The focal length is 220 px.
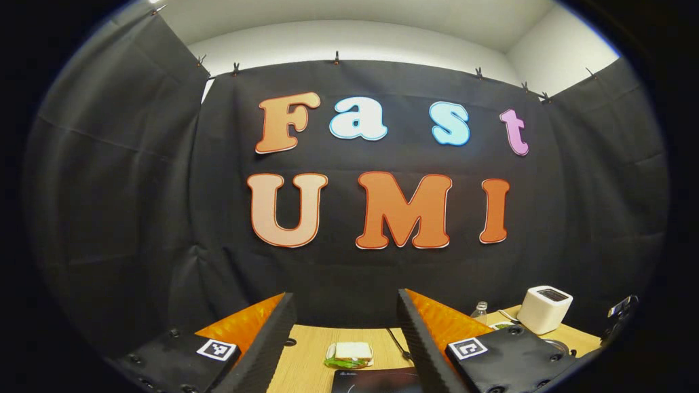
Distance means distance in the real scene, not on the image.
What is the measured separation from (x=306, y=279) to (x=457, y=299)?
0.625 m

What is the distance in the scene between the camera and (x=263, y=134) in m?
0.827

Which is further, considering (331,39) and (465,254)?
(331,39)

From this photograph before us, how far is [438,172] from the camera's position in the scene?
0.779 meters

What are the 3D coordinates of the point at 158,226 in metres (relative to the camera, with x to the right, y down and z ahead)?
(-0.636, 0.114, 0.508)

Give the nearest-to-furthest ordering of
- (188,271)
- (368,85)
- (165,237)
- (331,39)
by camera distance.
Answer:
1. (165,237)
2. (188,271)
3. (368,85)
4. (331,39)

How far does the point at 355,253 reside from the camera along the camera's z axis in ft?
2.434

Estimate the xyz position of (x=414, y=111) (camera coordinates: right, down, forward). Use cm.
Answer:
(27.9, -40.9, 83.1)

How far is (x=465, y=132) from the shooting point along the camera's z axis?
0.804 m

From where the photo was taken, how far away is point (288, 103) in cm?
85.7

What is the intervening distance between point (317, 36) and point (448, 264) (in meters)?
1.713

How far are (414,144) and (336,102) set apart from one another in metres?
0.389

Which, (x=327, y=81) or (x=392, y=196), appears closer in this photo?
(x=392, y=196)

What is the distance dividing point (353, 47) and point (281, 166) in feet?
3.591

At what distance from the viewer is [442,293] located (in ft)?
2.409

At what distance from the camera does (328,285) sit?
0.728m

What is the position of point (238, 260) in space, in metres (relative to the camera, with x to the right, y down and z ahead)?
(-0.436, 0.287, 0.743)

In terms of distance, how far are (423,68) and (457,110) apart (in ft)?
1.090

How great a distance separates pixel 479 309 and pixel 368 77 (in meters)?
1.108

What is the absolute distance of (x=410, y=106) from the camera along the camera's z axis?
83.8 centimetres

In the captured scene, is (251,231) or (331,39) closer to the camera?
(251,231)

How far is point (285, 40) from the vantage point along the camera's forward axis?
107.9 cm

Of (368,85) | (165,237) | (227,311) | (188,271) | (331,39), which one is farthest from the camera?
(331,39)
